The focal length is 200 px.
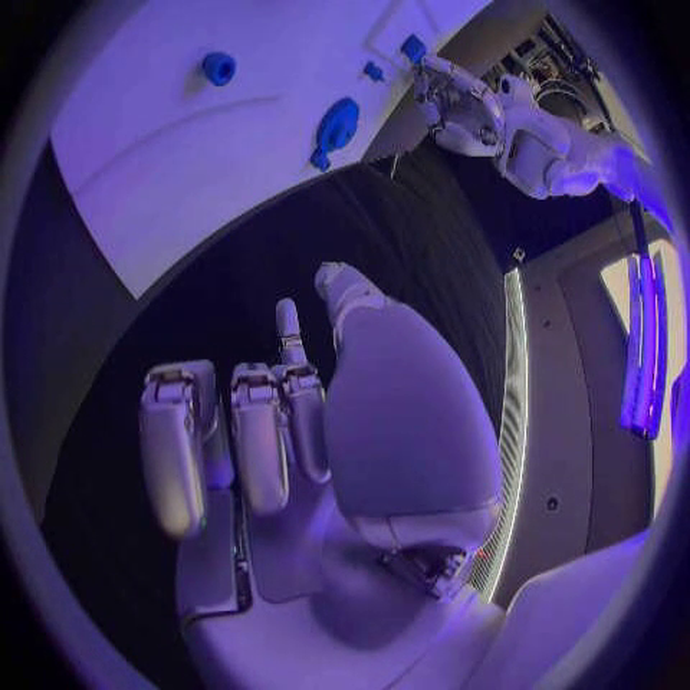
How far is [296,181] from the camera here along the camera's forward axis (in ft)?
0.74

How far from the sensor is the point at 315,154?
0.20 metres

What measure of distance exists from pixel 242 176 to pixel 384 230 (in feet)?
2.82

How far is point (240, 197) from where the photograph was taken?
0.16 metres

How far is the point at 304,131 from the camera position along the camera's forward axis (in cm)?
15.3

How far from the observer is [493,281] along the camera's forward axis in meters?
1.65

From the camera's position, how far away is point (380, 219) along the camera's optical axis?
2.889 feet

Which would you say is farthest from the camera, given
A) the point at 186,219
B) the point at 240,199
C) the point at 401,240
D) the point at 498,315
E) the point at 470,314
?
the point at 498,315

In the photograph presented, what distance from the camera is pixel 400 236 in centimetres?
93.1

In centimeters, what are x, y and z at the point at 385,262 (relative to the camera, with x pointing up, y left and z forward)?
(29.7, -20.8, 82.8)

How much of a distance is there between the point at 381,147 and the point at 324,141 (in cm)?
25.8

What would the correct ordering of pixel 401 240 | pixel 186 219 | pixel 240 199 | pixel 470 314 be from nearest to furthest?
1. pixel 186 219
2. pixel 240 199
3. pixel 401 240
4. pixel 470 314

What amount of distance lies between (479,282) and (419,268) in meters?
0.90

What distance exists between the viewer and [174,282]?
14.9 centimetres

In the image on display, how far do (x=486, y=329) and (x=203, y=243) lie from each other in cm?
171.7

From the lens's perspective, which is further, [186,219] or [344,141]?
[344,141]

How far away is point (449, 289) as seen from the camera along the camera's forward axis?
1070 mm

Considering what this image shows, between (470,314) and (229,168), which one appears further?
(470,314)

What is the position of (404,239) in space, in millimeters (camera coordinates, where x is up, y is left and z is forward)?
(451, -346, 944)

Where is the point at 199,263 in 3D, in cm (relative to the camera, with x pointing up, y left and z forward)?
(6.9, 15.0, 16.7)

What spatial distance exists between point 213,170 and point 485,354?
5.236 feet

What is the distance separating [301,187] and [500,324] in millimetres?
2060
